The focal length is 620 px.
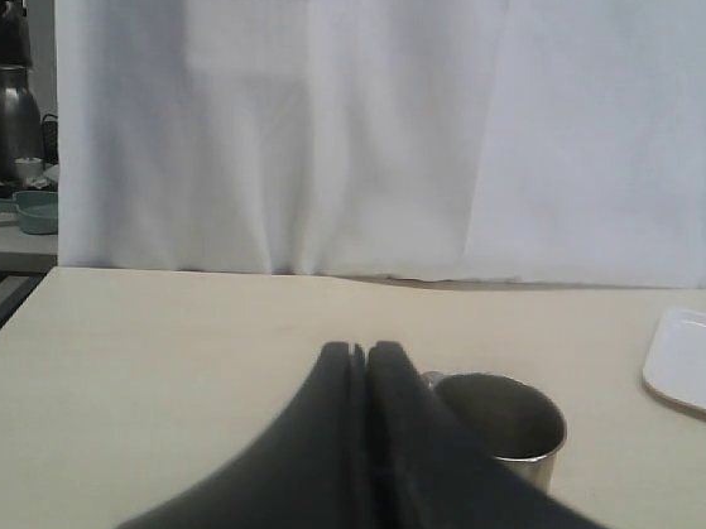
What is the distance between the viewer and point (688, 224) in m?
0.721

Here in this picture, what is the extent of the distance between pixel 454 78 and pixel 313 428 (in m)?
0.595

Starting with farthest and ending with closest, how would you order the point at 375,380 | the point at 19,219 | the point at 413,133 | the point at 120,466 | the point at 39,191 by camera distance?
the point at 39,191 > the point at 19,219 > the point at 413,133 > the point at 120,466 > the point at 375,380

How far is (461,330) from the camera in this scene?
61.5cm

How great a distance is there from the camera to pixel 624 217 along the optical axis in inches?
27.86

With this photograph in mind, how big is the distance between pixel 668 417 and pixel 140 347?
1.456 feet

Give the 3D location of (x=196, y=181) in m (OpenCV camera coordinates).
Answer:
(-0.163, -0.087, 0.651)

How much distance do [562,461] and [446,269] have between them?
0.955 feet

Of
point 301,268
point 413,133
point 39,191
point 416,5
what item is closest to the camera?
point 416,5

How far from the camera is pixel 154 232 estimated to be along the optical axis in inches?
26.34

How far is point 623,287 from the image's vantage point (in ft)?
2.433

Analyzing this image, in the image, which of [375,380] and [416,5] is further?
[416,5]

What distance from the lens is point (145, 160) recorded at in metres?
0.640

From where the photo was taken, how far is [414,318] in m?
0.630

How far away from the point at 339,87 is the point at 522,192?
0.757ft

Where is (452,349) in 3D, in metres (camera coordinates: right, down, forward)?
(0.093, 0.079, 0.581)

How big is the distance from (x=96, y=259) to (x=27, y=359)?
17.6cm

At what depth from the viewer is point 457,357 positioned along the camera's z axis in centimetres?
56.8

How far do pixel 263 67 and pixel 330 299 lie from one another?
243 mm

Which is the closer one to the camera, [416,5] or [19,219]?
[416,5]

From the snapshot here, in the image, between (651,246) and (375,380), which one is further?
(651,246)

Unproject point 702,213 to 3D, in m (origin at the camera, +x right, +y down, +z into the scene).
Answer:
(0.407, -0.059, 0.718)

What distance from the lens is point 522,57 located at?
628 millimetres
